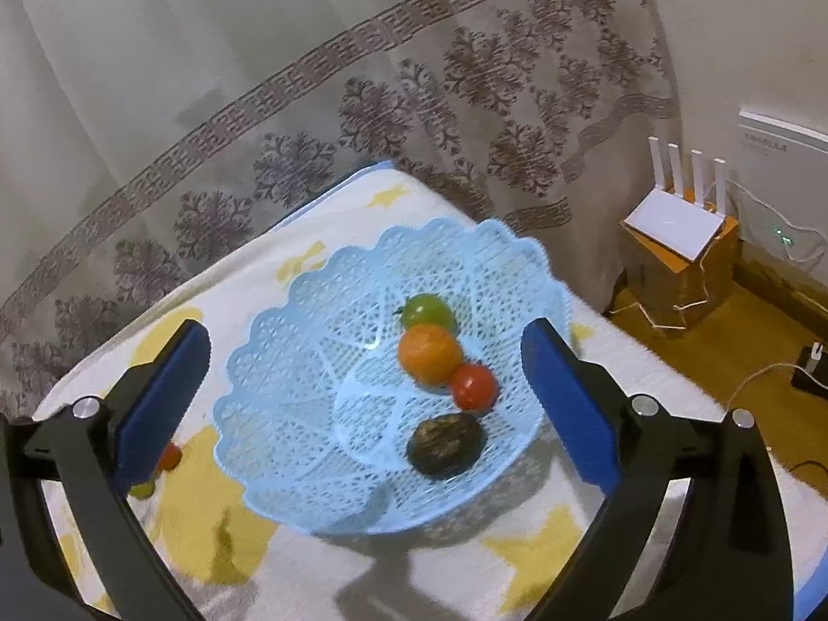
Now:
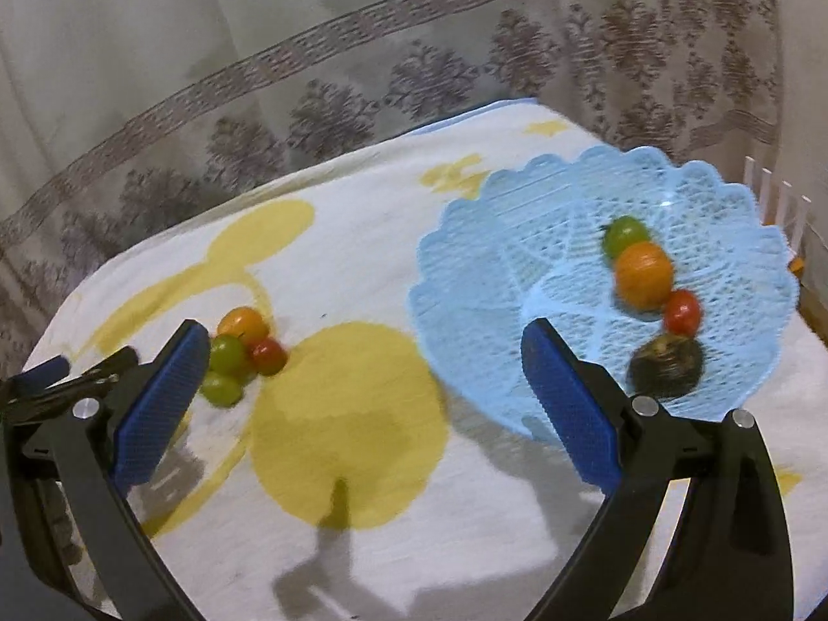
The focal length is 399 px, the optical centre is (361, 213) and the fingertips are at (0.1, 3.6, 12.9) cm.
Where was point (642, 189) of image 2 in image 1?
[445, 257]
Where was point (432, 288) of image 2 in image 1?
[241, 395]
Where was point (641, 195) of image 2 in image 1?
[444, 263]
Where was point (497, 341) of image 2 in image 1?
[307, 430]
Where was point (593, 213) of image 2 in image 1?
[401, 291]
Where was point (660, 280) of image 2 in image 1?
[436, 361]
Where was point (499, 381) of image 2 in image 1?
[295, 467]
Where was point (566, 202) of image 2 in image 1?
[374, 287]
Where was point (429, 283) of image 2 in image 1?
[239, 390]
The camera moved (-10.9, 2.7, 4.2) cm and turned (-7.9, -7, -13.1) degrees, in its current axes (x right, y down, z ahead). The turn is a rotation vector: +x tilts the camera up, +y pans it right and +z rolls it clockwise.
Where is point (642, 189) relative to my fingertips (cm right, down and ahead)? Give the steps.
In image 1: (445, 257)
Lens distortion: too large to triangulate
Estimated depth ≈ 22.7 cm
Right of the camera ≈ 19.6 cm
Down from the camera ≈ -1.7 cm
From the fingertips = (right, down, depth) - fingertips = (19.6, -1.7, 22.7) - (0.1, 3.6, 12.9) = (19.5, -5.3, 9.8) cm
Between the fingers? no
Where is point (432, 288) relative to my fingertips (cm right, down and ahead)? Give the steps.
In image 1: (241, 395)
Lens distortion: too large to triangulate
Estimated depth ≈ 21.2 cm
Right of the camera = (x - centre x) · depth / focal length = (432 - 361) · 21.2 / 399 = 3.8 cm
Down from the camera = (y - centre y) · depth / focal length = (288 - 213) · 21.2 / 399 = 4.0 cm
From the fingertips = (right, down, depth) - fingertips = (3.8, 4.0, 21.2) - (0.1, 3.6, 12.9) = (3.7, 0.4, 8.3) cm
Between the fingers? no
